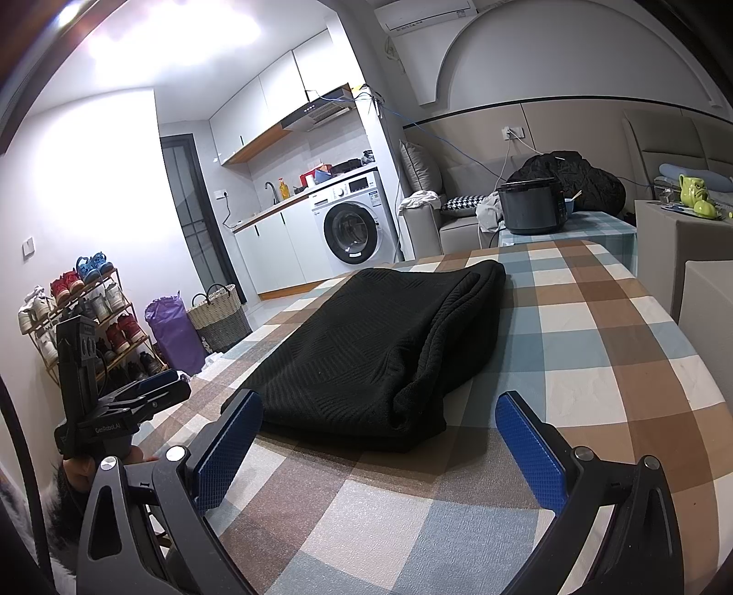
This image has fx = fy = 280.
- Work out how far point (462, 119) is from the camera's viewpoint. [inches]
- Roughly 87 in from the viewpoint.
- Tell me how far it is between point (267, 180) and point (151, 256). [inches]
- The distance is about 85 in.
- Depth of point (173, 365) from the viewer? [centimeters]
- Maybe 144 cm.
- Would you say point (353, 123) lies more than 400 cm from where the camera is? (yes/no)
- no
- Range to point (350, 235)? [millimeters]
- The depth is 2337 mm.
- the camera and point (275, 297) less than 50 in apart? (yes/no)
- no
